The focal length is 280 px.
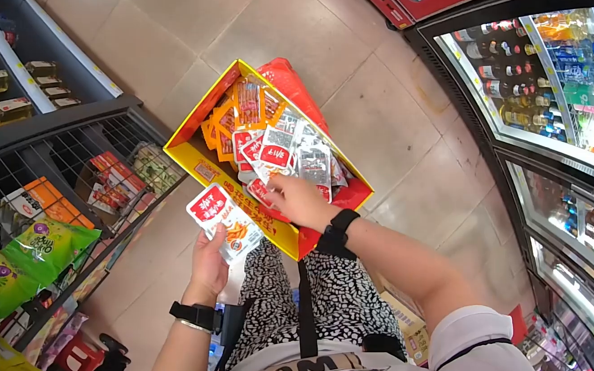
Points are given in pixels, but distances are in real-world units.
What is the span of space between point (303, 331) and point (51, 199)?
0.500 meters

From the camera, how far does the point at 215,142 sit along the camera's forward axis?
0.543 metres

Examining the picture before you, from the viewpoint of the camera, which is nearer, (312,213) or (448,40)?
(312,213)

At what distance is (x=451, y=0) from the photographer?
530 mm

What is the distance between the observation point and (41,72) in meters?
0.613

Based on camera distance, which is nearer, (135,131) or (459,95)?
(135,131)

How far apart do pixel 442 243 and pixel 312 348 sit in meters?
1.247

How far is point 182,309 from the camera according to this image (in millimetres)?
342

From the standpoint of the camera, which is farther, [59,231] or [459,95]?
[459,95]

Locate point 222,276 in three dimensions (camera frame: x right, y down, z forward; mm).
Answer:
(-115, 147, 412)

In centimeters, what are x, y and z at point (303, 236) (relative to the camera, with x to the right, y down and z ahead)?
(1.6, 11.0, 59.5)

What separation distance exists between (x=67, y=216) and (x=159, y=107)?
72.8cm

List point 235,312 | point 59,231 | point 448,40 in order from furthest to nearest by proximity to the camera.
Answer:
1. point 448,40
2. point 235,312
3. point 59,231

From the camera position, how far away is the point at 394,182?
1163mm

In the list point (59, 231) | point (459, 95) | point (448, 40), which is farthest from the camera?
point (459, 95)

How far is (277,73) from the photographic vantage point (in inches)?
24.49

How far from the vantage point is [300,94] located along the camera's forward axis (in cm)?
62.5

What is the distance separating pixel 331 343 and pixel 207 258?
0.227 metres

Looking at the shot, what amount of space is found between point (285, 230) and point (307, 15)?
2.725 feet

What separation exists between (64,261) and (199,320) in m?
0.210

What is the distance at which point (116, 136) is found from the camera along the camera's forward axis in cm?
70.4

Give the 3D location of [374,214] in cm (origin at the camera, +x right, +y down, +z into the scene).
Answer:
(36.0, 13.6, 123.4)

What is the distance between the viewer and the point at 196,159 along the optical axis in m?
0.500
